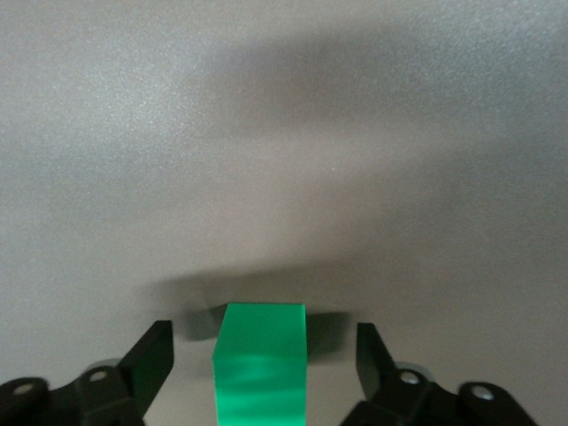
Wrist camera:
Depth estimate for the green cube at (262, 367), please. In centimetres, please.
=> 12.3cm
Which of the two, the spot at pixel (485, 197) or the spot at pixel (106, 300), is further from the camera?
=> The spot at pixel (106, 300)
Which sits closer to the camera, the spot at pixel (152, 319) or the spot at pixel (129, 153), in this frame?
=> The spot at pixel (129, 153)
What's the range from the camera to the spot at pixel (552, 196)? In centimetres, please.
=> 12.9cm
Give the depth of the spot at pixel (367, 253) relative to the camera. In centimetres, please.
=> 13.9cm
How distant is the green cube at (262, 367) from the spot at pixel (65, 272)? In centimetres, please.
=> 9.6cm
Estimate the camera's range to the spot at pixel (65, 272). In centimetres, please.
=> 14.8cm
